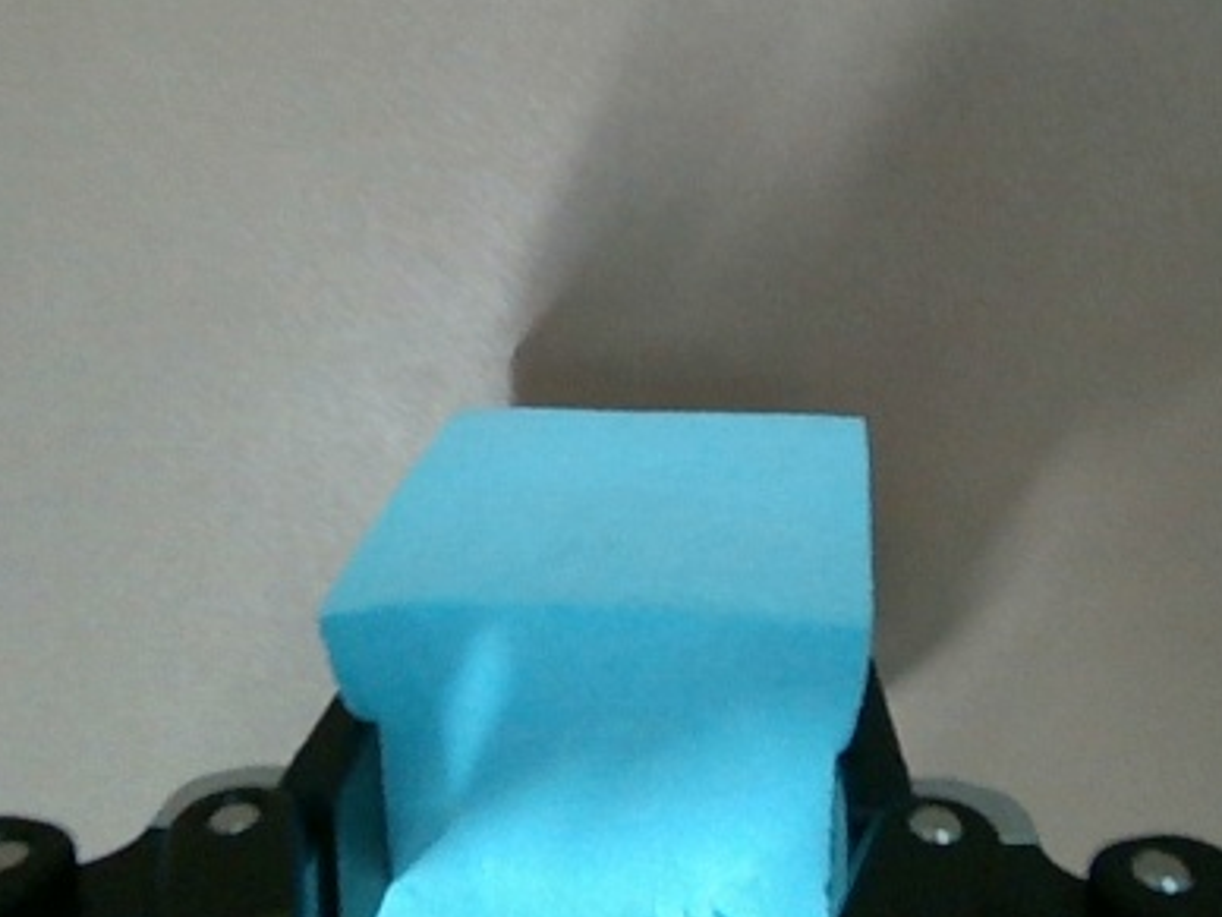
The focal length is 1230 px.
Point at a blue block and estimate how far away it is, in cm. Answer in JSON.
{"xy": [596, 625], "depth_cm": 12.9}
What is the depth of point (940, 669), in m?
0.202
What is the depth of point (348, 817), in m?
0.126
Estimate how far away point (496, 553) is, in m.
0.140
